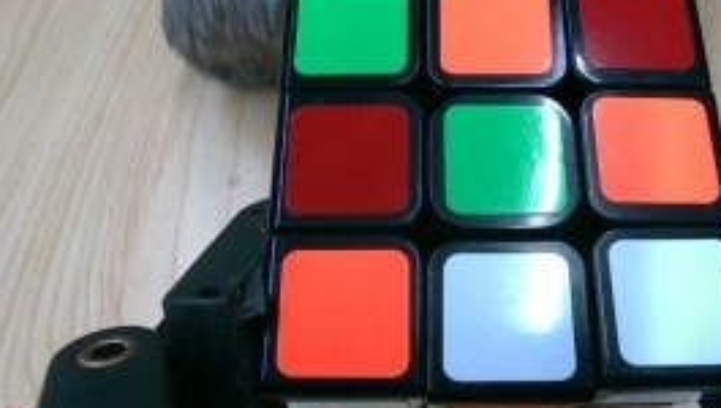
What's the camera's distance to the point at <20, 382> in centimeters? Reply in plain English.
The point at <20, 382> has a depth from the camera of 17.3 cm.

depth check: the point at <121, 12> vs the point at <341, 142>, which is farther
Reply in plain English.
Checking the point at <121, 12> against the point at <341, 142>, the farther from the camera turns out to be the point at <121, 12>.

Quick one: depth of the point at <178, 227> in centimeters? Reply in plain English.
The image puts the point at <178, 227> at a depth of 18.6 cm.

Estimate, in the real 3D scene, the distance from the point at <463, 148> to the point at <20, 382>. Answer in centimeters. Reply in plain English.
Straight-line distance, the point at <463, 148> to the point at <20, 382>: 15.4 cm.

Length of the straight line joining the point at <121, 12> and the point at <178, 227> in centimeters? Reply in plain English.
The 3D distance between the point at <121, 12> and the point at <178, 227> comes to 10.3 cm.

Let me know the depth of the point at <417, 140>. Answer in centimeters. Reply in plain English.
From where the picture was taken, the point at <417, 140> is about 7.9 cm away.

